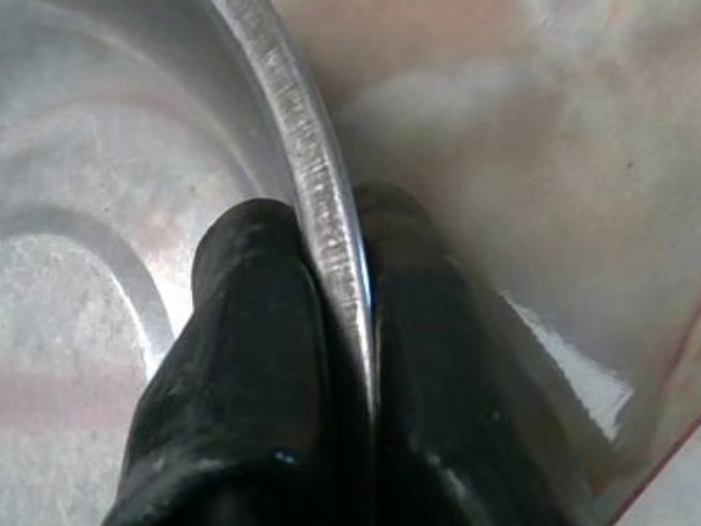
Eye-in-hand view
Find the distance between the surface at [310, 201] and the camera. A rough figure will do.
7 centimetres.
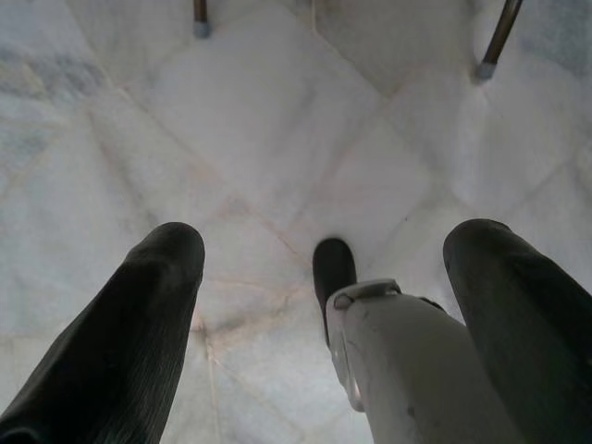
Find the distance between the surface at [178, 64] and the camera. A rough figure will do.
60 centimetres.
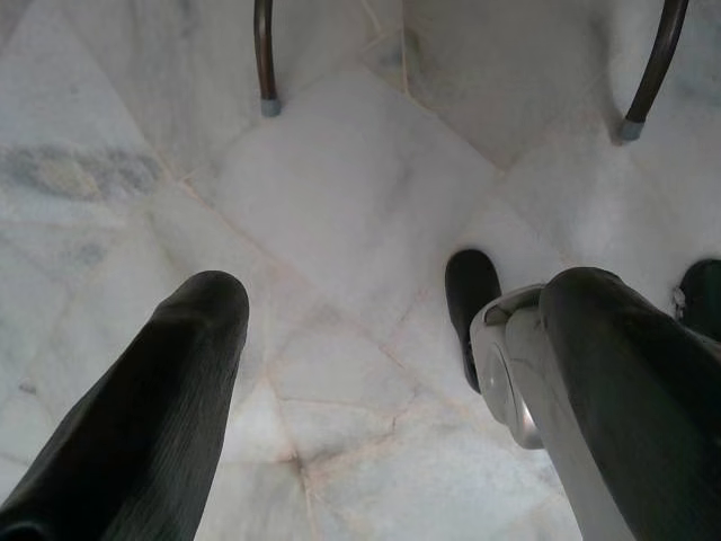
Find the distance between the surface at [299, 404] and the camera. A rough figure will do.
63 centimetres.
